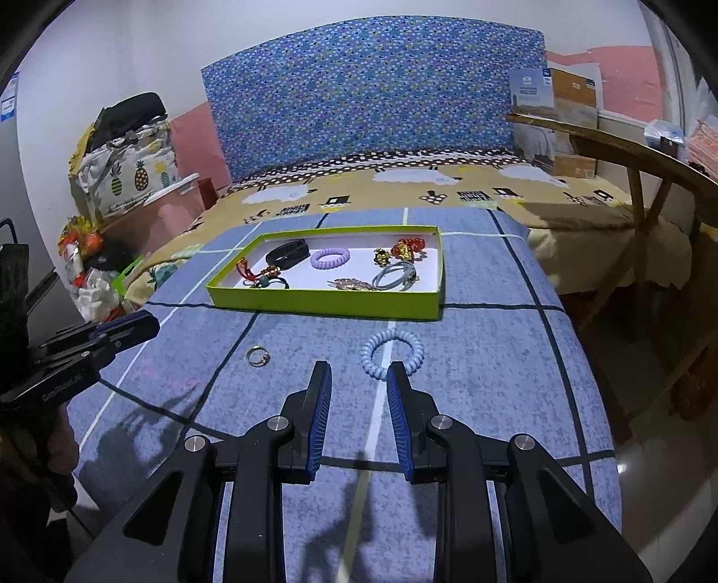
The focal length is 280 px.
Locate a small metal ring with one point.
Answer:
(258,357)

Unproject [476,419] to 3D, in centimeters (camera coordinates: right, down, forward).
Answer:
(8.5, 8.4, 17.1)

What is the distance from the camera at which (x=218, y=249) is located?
0.497 meters

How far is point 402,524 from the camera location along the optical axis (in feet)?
0.402

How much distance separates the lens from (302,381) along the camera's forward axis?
224 mm

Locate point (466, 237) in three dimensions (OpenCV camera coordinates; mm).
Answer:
(162, -95, 380)

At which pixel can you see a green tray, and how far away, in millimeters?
[328, 304], 276 millimeters

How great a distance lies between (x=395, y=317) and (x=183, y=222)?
119.3cm

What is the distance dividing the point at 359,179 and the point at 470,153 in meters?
0.677

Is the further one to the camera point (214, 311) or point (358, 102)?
point (358, 102)

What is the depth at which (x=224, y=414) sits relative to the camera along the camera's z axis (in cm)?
20.1

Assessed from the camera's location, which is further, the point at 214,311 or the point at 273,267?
the point at 273,267

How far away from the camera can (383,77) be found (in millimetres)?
1069

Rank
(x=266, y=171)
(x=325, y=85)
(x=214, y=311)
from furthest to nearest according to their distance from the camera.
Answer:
(x=266, y=171) > (x=325, y=85) > (x=214, y=311)

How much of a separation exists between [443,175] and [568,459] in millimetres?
1047

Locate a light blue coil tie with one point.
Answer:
(393,354)

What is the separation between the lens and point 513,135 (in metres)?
1.148

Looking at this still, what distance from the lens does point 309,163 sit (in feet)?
4.574

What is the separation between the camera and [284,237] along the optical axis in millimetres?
420

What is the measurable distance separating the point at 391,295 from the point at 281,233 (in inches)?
9.73
